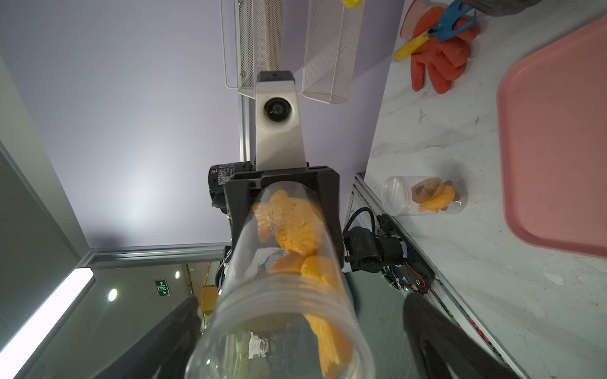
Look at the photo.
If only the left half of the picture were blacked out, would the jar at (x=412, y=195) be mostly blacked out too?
no
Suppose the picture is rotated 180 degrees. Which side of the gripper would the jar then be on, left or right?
left
